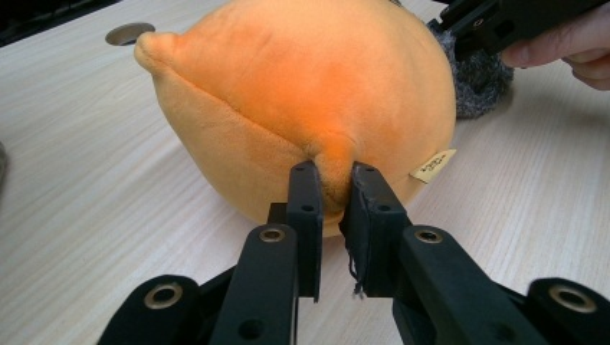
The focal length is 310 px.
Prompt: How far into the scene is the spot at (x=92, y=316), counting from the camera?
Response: roughly 14.6 centimeters

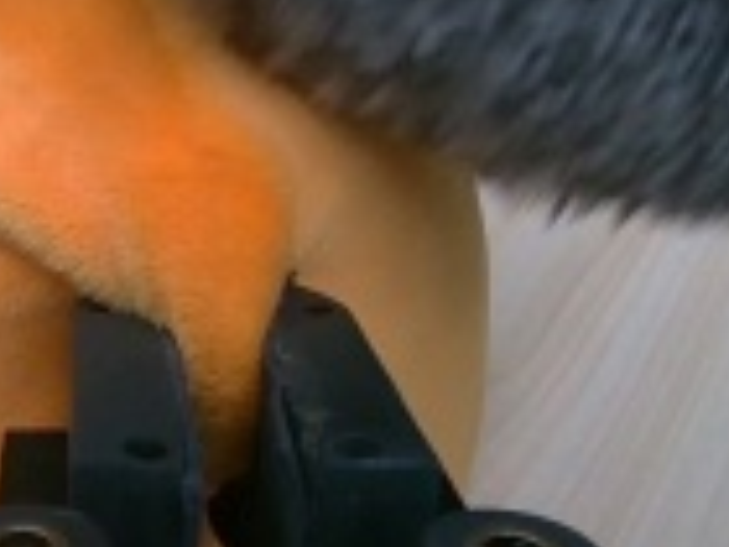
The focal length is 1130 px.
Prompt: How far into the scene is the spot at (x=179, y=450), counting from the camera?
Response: roughly 7.7 centimeters

